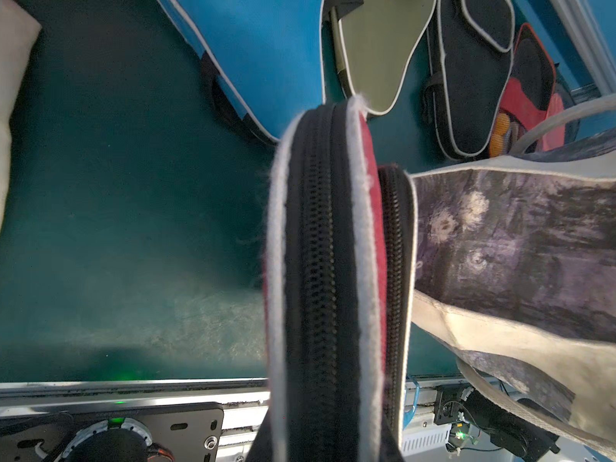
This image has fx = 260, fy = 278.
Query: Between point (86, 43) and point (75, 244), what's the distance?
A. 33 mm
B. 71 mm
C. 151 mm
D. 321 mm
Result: C
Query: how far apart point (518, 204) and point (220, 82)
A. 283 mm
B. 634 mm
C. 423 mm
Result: A
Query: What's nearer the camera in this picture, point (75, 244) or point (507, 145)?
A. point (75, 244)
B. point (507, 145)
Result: A
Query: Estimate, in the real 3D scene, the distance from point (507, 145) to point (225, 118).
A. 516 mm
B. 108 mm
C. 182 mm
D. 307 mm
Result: A
